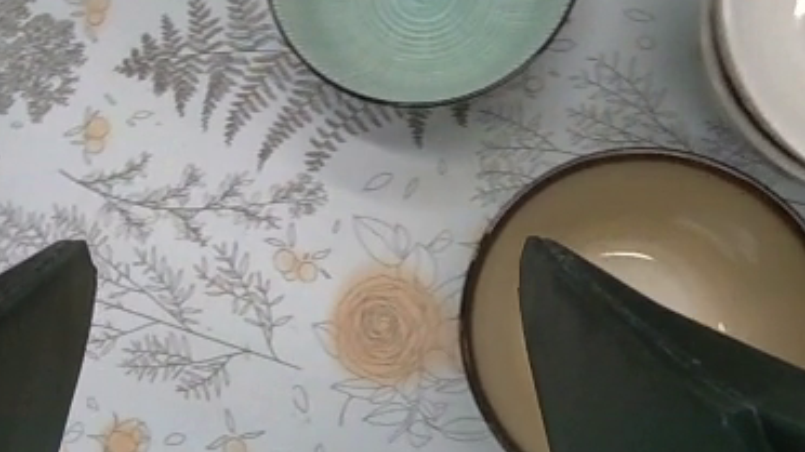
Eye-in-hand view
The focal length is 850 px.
After turning this image 90 degrees to the right, is the tan dark-rimmed bowl at (680, 226) in the top or bottom half?
bottom
Panning which way, right or left, would be a mistake if you want the tan dark-rimmed bowl at (680, 226) centred in the shot?
left
